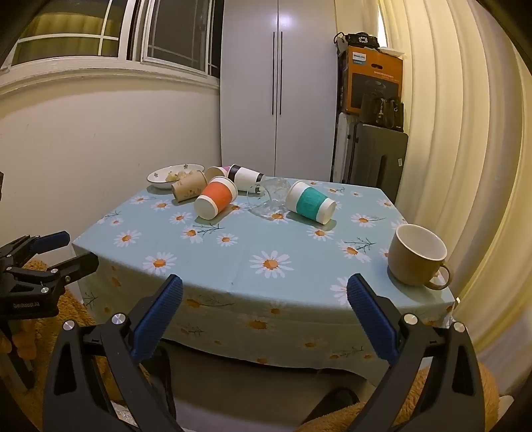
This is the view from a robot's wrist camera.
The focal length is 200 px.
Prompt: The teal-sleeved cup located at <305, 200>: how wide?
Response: Approximately 6.0 centimeters.

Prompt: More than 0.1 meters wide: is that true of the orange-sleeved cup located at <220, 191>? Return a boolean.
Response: false

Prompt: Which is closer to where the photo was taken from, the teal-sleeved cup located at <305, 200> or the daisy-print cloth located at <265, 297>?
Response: The daisy-print cloth, by the look of it.

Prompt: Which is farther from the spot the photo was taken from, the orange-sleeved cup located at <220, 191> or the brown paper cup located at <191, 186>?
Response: That's the brown paper cup.

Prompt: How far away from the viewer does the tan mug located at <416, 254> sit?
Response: Looks like 21.7 centimeters.

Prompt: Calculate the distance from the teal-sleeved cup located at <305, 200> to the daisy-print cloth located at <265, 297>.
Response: Straight line: 22.6 centimeters.

